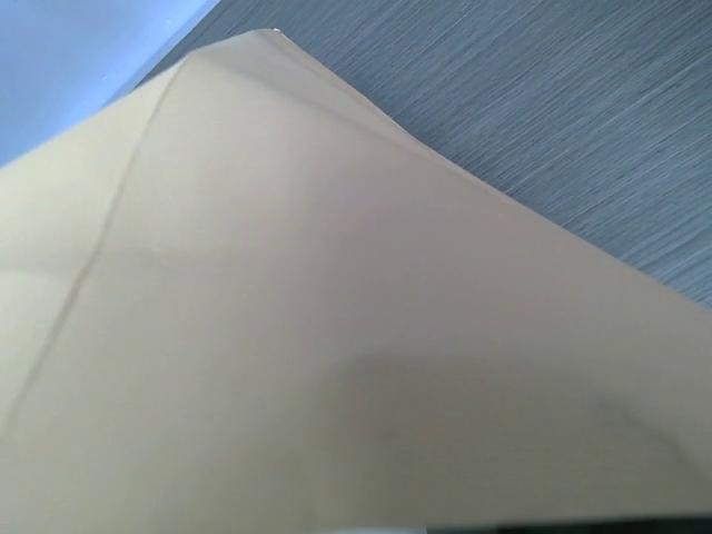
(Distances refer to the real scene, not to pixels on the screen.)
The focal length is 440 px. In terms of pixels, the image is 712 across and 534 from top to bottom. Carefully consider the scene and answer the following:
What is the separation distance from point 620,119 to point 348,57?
0.668ft

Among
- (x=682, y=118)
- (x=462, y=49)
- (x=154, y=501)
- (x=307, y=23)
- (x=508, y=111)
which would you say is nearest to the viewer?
(x=154, y=501)

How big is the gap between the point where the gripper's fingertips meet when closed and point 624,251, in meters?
0.185

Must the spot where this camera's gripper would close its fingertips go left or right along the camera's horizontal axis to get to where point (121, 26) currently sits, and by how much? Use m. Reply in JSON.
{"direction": "left", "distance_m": 0.237}

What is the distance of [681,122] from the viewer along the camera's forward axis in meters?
0.245

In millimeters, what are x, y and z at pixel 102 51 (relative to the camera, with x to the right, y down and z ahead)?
(-266, -224, 450)

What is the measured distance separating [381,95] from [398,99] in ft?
0.051

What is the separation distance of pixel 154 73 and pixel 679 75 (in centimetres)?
45.1

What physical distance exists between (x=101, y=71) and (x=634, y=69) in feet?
1.635

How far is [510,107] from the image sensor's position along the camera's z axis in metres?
0.288

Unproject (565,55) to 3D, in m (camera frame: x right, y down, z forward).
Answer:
(0.134, -0.136, 0.278)

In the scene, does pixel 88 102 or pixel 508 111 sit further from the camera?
pixel 88 102

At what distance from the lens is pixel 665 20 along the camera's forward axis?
257 mm

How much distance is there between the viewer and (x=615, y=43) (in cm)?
26.6

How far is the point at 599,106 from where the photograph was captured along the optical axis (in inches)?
10.42

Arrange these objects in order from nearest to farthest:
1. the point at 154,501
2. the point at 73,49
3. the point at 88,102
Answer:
the point at 154,501, the point at 73,49, the point at 88,102

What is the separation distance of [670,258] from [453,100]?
6.62 inches

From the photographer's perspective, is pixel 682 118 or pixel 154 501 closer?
pixel 154 501

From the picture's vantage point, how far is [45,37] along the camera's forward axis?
41.7 cm

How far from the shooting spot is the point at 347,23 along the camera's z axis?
0.354 m

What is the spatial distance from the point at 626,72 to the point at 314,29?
242mm

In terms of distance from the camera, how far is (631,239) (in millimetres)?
246

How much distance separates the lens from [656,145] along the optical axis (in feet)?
0.816

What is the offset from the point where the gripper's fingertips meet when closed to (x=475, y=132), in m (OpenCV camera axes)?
(0.083, -0.109, 0.146)

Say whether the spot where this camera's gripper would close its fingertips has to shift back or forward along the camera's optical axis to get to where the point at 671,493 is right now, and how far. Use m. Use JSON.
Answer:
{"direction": "back", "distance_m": 0.119}

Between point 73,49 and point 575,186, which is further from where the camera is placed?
point 73,49

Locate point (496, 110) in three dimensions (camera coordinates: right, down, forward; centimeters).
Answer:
(9.3, -10.5, 29.1)
